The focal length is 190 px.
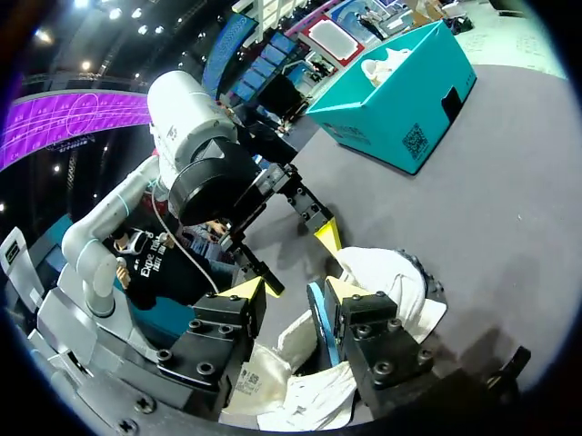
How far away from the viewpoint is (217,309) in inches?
2.82

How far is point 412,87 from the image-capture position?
0.633 ft

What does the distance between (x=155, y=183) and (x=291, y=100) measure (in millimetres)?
6685

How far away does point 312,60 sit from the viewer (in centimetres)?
555.2

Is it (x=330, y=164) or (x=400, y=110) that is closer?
(x=400, y=110)

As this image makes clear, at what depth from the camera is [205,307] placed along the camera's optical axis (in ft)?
0.236

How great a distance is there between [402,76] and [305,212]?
0.743 ft

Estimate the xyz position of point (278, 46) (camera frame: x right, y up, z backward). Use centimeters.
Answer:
(-58.0, 578.4, -504.4)

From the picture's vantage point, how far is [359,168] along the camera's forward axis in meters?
0.404

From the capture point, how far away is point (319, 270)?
1.076 feet

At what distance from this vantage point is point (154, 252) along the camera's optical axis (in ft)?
3.670

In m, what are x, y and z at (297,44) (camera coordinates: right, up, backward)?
(0.100, 5.883, -5.048)

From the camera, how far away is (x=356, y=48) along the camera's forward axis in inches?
192.82

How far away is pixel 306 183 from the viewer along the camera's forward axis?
61.0cm

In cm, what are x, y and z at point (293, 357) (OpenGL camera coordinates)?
(-0.2, -14.5, -14.7)

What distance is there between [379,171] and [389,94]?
0.170 metres

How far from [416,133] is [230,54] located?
731.1 centimetres

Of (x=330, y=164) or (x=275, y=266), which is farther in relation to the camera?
(x=330, y=164)

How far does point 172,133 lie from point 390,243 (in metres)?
0.317

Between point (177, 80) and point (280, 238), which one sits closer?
point (177, 80)

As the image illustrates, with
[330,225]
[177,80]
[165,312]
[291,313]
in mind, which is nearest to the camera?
[330,225]

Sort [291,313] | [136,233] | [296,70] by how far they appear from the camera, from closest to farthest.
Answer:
[291,313] → [136,233] → [296,70]

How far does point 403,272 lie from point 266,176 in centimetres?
14.8
